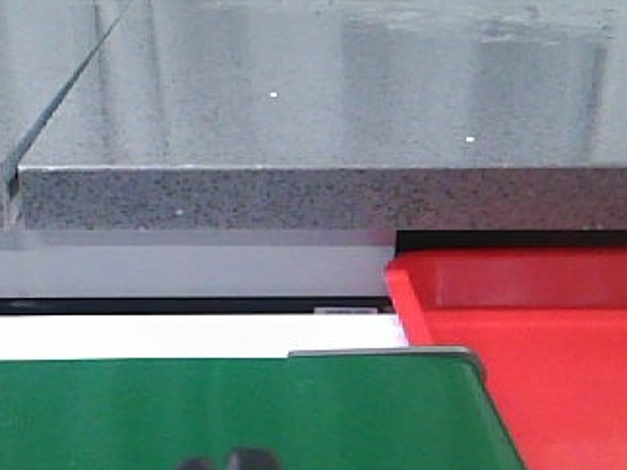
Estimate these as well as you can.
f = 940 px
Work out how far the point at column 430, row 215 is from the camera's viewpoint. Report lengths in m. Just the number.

0.531

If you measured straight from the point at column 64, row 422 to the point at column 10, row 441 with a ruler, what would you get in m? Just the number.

0.020

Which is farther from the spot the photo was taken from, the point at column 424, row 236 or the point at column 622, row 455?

point at column 424, row 236

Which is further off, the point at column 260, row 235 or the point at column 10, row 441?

point at column 260, row 235

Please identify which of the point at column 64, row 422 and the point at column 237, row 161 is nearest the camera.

point at column 64, row 422

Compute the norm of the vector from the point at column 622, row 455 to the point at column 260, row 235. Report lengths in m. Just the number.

0.220

